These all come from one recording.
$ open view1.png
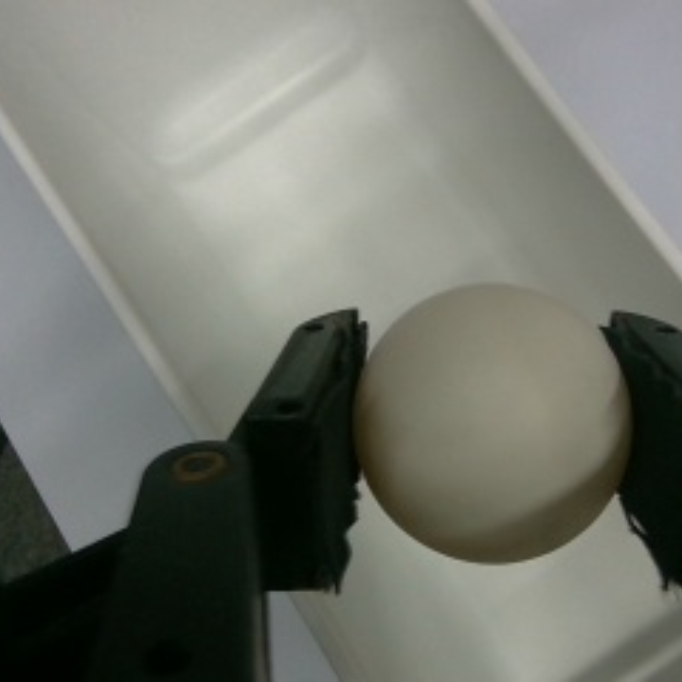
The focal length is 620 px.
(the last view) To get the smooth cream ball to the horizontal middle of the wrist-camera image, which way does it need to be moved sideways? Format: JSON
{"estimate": "left"}
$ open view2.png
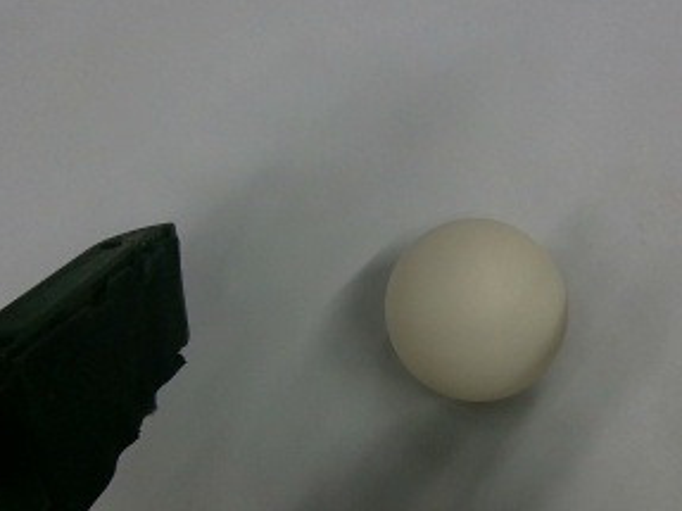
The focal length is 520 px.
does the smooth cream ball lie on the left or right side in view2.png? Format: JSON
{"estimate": "right"}
